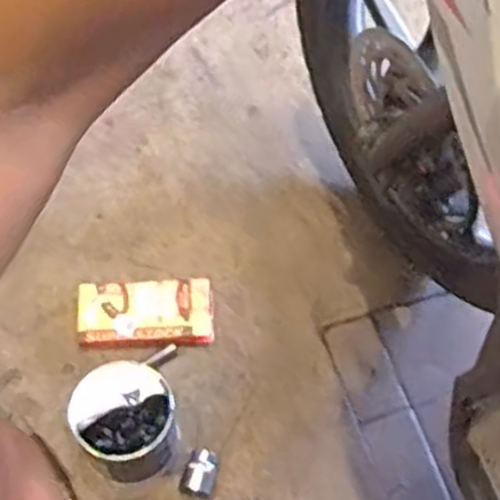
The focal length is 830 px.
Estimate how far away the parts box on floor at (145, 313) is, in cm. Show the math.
Endpoints: (76, 315), (214, 311)
Physical size ~ 17.0 cm
Size in pixels = sqrt((214 - 76)**2 + (315 - 311)**2) = 138 px
Distance from the camera = focal length * physical size / size in pixels = 830 * 17.0 / 138 = 102.2 cm
